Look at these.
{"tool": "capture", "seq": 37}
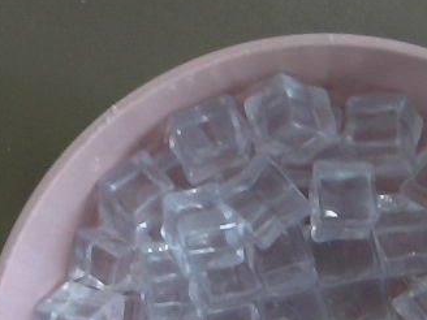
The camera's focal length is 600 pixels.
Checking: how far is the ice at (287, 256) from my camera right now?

~21.9 cm

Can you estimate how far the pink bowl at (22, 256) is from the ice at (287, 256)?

~9.4 cm

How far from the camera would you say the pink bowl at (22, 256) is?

~17.2 cm

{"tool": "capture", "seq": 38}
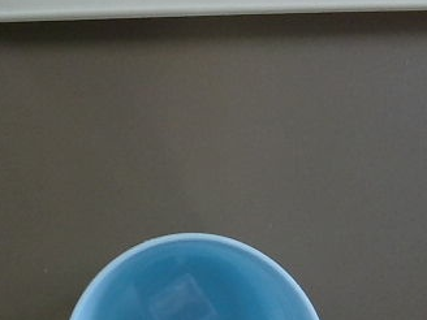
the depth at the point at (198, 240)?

~18.1 cm

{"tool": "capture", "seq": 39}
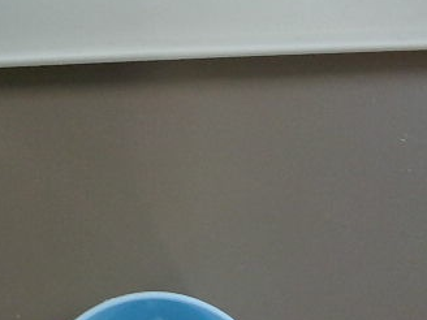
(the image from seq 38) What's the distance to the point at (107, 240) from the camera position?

~25.6 cm

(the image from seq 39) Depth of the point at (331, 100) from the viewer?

~27.9 cm

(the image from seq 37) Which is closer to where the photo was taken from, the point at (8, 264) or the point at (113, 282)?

the point at (8, 264)

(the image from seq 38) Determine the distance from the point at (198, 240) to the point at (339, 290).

~10.5 cm

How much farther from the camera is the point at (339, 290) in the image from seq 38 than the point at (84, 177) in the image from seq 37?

7.6 cm

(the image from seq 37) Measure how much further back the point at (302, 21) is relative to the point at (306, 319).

~5.7 cm

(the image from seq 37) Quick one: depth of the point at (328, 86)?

~20.9 cm

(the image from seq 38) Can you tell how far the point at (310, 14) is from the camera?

~27.6 cm

